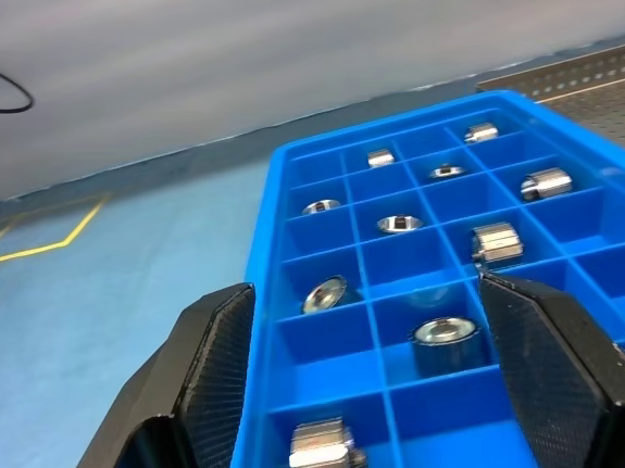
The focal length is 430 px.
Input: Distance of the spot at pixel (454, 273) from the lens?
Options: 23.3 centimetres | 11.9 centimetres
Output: 23.3 centimetres
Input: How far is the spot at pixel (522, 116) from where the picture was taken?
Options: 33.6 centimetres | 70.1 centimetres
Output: 33.6 centimetres
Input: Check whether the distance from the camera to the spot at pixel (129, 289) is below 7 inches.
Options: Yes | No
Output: No
